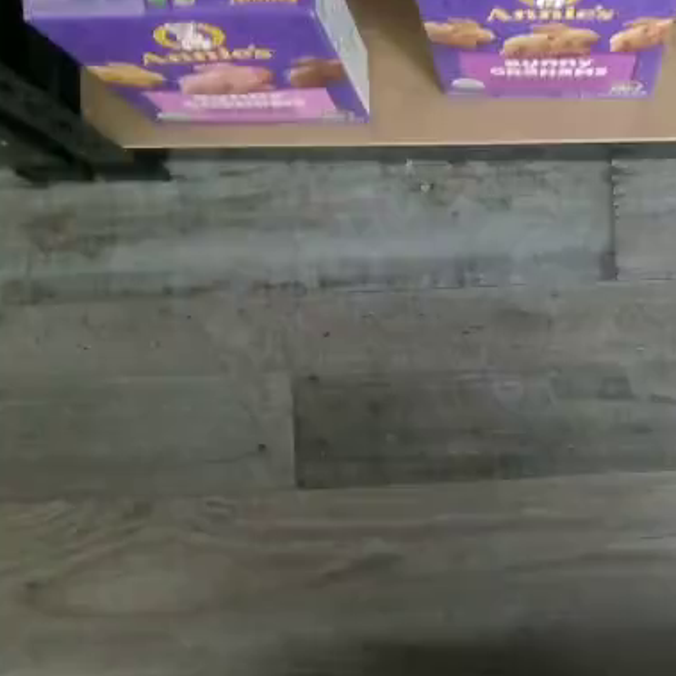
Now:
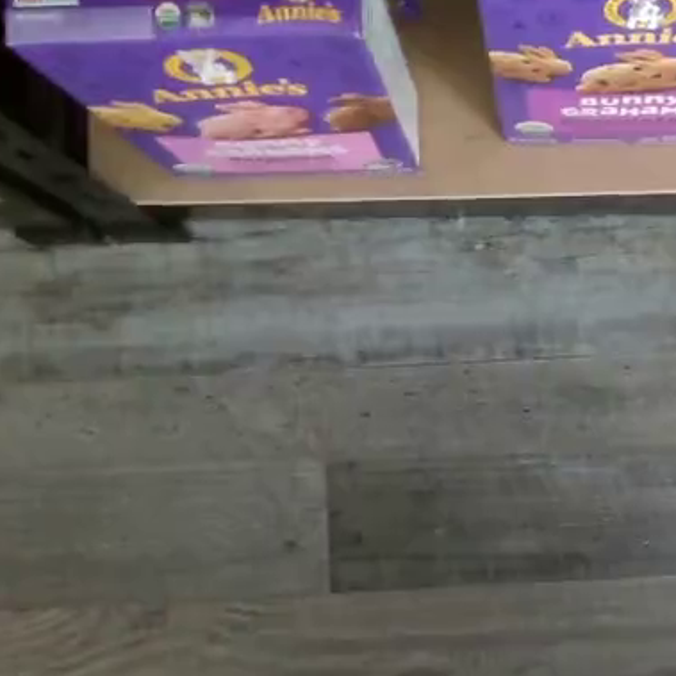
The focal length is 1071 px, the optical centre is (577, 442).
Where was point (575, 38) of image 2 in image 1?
[494, 13]
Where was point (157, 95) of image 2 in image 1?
[146, 58]
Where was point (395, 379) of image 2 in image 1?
[351, 303]
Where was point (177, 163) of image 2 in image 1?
[159, 112]
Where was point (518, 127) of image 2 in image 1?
[454, 84]
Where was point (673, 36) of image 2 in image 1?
[576, 13]
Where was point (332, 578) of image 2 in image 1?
[298, 477]
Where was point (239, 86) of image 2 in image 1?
[215, 51]
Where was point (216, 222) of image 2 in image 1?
[193, 162]
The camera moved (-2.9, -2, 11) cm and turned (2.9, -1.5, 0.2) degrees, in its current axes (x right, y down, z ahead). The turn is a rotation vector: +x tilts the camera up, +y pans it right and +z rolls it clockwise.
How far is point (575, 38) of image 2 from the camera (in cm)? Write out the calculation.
In image 1: (494, 13)
Lens distortion: small
With the camera's turn undone = (494, 13) rotated by (-2.9, 1.5, -0.2) degrees = (522, 76)
Shift in x = 522 − 575 = -53 px
Pixels from centre = 522 − 577 = -55 px
Depth = (focal length × move right − pixels from centre × move ahead) ÷ shift = (1071 × (-2.9) − (-55) × 11) ÷ (-53) = (-3105.9 − (-605)) ÷ (-53) = -2500.9 ÷ (-53) = 47.2 cm
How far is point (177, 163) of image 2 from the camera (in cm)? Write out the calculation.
In image 1: (159, 112)
Lens distortion: small
With the camera's turn undone = (159, 112) rotated by (-2.9, 1.5, -0.2) degrees = (196, 175)
Shift in x = 196 − 177 = 19 px
Pixels from centre = 196 − 577 = -381 px
Depth = (focal length × move right − pixels from centre × move ahead) ÷ shift = (1071 × (-2.9) − (-381) × 11) ÷ 19 = (-3105.9 − (-4191)) ÷ 19 = 1085.1 ÷ 19 = 57.1 cm
